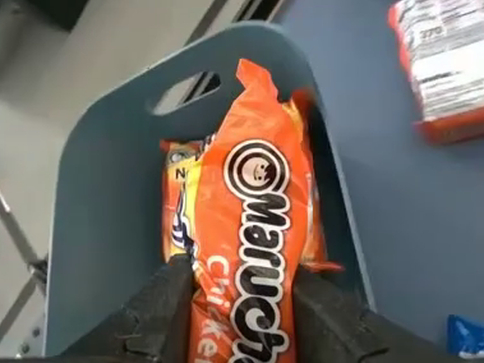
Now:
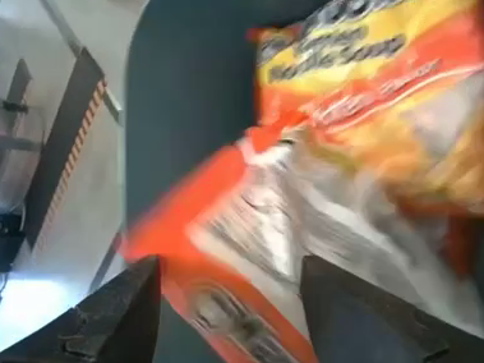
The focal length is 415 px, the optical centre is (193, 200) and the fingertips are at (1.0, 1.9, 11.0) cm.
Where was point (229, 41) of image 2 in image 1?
[145, 147]
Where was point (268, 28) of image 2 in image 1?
[174, 142]
